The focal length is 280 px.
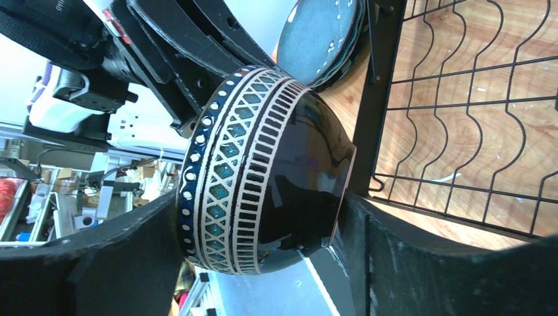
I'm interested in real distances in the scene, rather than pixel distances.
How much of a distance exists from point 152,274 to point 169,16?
134 mm

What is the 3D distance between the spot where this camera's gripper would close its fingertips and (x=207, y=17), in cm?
10.9

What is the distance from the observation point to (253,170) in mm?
105

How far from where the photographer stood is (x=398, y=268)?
7.0cm

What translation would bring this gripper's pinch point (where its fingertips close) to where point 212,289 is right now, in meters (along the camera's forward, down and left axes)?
(0.642, 0.356, 0.174)

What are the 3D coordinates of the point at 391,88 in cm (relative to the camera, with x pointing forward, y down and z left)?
(40.3, -9.7, -16.6)

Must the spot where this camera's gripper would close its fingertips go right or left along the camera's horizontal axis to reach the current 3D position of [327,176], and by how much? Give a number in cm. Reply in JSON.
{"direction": "right", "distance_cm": 2.7}

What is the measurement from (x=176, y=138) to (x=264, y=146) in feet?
1.490

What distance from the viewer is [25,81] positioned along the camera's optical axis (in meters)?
0.572

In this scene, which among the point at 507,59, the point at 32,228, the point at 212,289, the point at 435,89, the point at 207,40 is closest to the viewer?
the point at 207,40

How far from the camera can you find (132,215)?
0.324 ft

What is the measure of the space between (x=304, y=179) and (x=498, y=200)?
0.269 meters

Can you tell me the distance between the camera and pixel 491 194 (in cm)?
28.3

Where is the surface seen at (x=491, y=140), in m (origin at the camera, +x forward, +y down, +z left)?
(0.293, -0.017, -0.227)

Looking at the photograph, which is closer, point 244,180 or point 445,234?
point 244,180

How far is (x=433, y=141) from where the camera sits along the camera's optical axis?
13.59 inches

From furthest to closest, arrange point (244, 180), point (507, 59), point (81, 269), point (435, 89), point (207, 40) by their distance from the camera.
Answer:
point (435, 89) > point (507, 59) > point (207, 40) > point (244, 180) > point (81, 269)

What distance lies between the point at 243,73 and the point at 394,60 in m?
0.326

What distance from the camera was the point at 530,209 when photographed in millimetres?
254

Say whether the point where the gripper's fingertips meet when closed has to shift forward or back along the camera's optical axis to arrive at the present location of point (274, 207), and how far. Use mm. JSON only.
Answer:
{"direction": "back", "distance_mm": 41}

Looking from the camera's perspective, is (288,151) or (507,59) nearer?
(288,151)

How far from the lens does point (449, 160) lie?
32.5 centimetres

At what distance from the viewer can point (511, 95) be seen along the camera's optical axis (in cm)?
28.4

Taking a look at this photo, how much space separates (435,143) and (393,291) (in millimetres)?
319

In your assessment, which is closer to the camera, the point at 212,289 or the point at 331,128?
the point at 331,128

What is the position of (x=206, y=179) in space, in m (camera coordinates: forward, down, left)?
(0.106, 0.009, 0.026)

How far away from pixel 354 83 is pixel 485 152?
23.6cm
